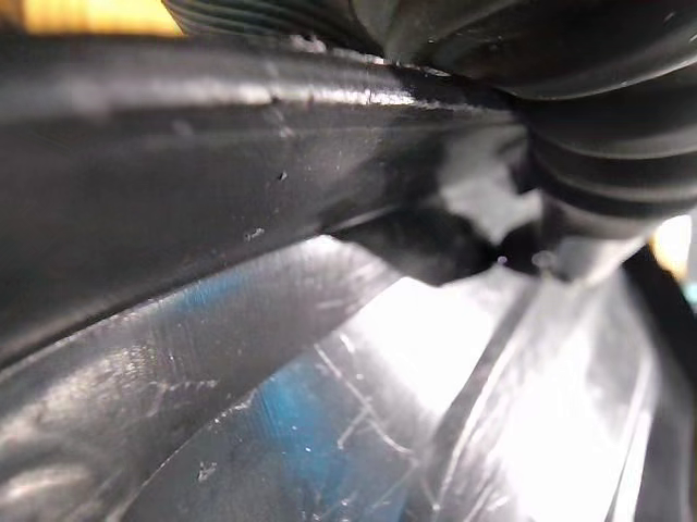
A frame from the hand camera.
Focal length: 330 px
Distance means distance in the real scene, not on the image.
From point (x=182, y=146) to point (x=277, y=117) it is 2.2 cm.
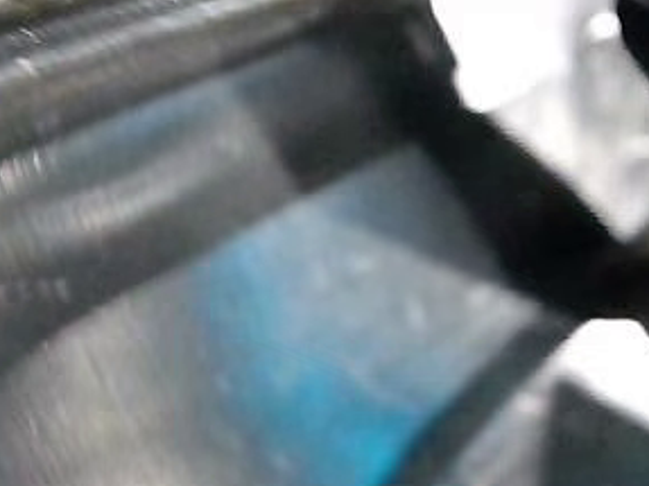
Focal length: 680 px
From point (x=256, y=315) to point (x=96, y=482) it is 2.2 cm.
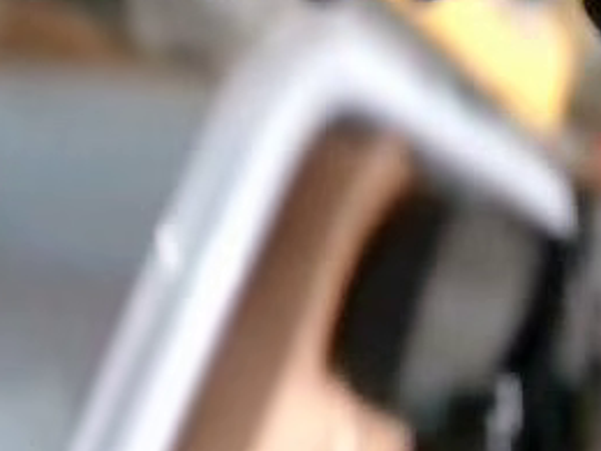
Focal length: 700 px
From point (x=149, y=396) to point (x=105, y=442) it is 2.1 cm.
